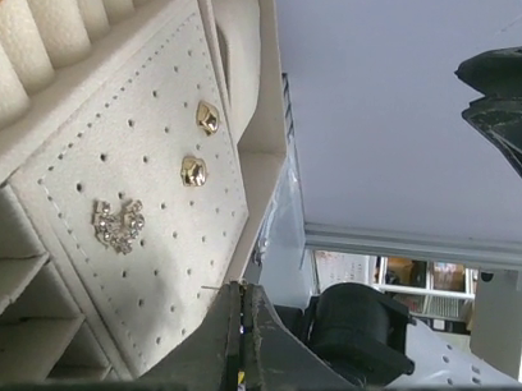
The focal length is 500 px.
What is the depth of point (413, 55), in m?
0.538
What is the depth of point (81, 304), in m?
0.115
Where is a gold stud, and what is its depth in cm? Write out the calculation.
Location: (207, 114)
Opposite edges: (207, 102), (207, 134)
Span in the image = 134 - 102 = 32 px
Real span ≈ 1.1 cm
Distance from the camera = focal length × real span / span in the image = 500 × 1.1 / 32 = 17.2 cm
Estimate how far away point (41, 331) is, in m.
0.115
